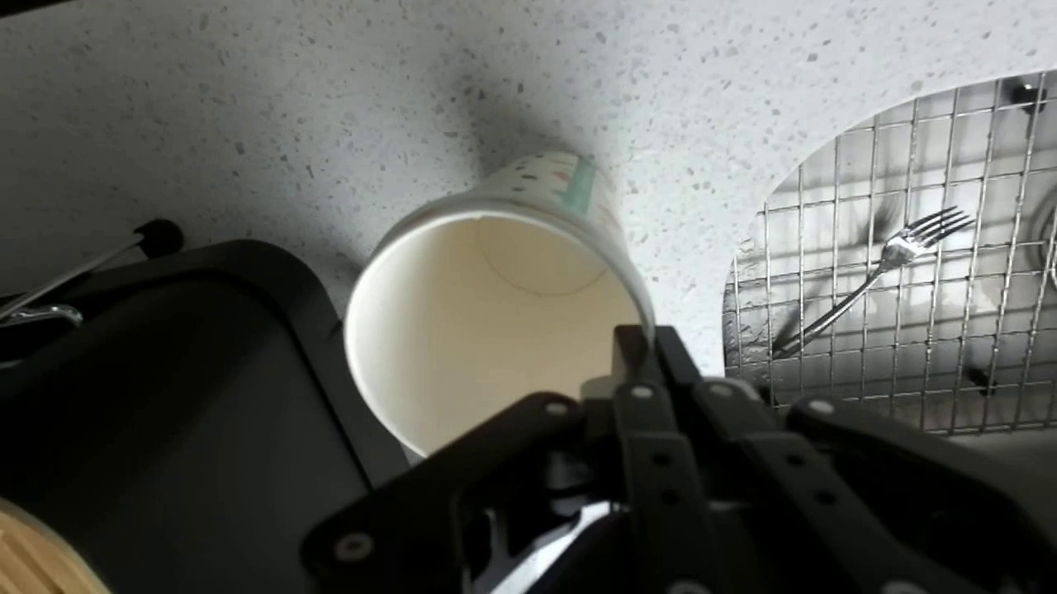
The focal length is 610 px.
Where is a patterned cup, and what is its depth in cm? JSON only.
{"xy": [487, 346], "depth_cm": 22.7}
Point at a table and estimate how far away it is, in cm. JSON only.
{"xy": [330, 99], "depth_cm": 26.4}
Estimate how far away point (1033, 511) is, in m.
0.092
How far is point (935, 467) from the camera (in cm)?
10.2
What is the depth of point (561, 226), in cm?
15.0
